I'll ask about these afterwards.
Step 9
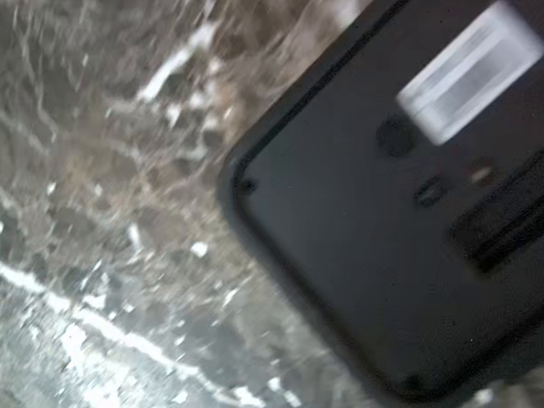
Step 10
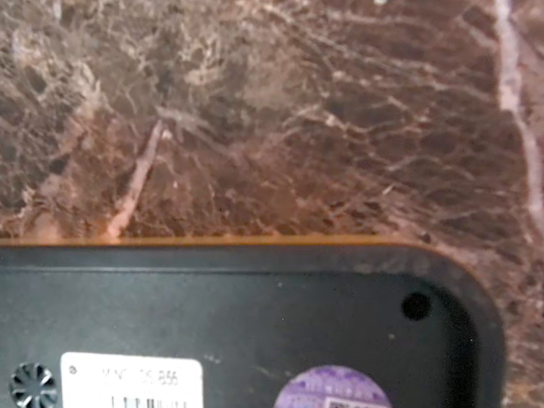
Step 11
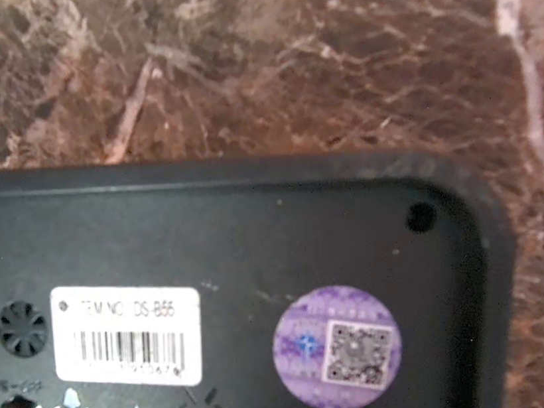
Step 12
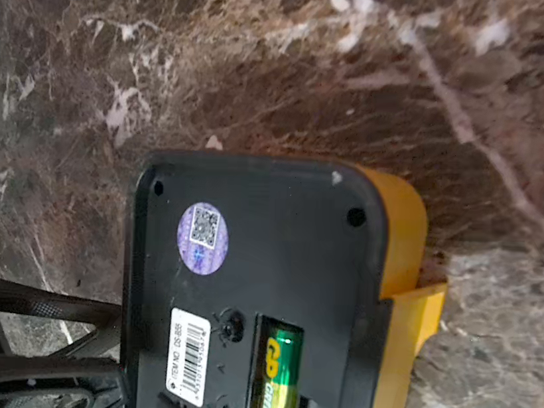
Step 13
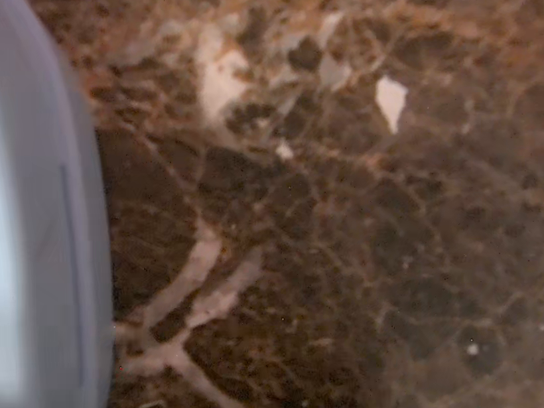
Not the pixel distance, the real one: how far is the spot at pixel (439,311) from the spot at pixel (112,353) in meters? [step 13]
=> 0.065 meters
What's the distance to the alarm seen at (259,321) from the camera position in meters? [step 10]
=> 0.084 meters
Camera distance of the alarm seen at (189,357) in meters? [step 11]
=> 0.086 meters
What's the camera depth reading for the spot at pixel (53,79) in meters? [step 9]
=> 0.189 meters
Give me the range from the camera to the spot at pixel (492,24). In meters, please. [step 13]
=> 0.091 meters
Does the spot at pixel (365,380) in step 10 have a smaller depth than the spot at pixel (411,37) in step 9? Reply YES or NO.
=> YES
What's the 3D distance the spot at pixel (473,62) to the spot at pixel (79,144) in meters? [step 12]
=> 0.193 meters
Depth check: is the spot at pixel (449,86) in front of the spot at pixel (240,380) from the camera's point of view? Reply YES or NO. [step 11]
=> NO
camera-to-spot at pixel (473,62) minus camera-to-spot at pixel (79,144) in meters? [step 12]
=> -0.098 meters
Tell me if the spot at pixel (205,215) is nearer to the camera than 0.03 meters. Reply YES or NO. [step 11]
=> NO
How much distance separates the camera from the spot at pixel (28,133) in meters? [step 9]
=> 0.188 meters
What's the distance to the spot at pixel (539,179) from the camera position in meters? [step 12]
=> 0.139 meters
